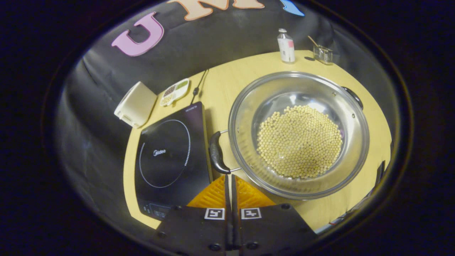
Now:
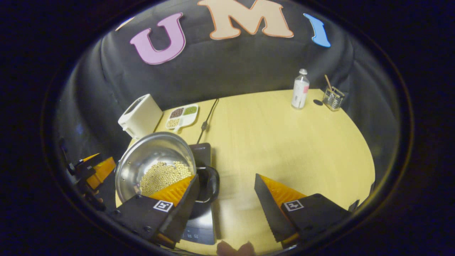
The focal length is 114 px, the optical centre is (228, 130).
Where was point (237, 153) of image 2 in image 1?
hidden
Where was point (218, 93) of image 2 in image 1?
[206, 64]
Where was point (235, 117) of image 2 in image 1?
[227, 80]
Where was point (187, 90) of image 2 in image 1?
[175, 69]
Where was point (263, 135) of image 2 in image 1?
hidden
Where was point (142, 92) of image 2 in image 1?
[133, 82]
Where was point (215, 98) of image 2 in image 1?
[204, 69]
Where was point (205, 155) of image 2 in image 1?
[197, 113]
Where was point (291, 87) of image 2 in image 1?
[277, 46]
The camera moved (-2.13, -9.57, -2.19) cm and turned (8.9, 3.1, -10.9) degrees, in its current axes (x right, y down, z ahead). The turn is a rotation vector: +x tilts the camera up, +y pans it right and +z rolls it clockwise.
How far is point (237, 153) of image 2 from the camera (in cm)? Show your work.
Match in image 1: hidden, so can't triangulate
Estimated depth ≈ 34.4 cm
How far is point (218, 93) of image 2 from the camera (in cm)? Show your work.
Match in image 1: (206, 64)
Lens distortion: too large to triangulate
Estimated depth ≈ 54.8 cm
